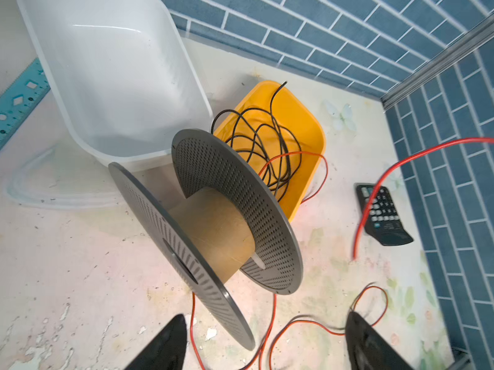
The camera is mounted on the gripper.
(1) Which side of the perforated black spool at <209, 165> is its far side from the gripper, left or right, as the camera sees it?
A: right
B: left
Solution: B: left
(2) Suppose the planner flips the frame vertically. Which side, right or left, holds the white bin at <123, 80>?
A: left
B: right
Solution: A: left
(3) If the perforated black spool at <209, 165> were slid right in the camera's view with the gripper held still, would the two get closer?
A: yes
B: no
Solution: A: yes
